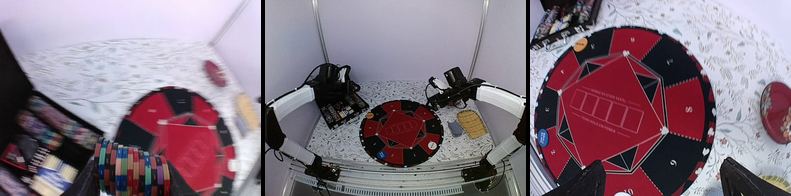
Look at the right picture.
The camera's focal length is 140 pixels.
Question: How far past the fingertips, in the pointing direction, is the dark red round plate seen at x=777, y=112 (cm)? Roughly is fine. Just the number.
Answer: 15

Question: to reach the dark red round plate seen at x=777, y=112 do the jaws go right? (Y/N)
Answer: Y

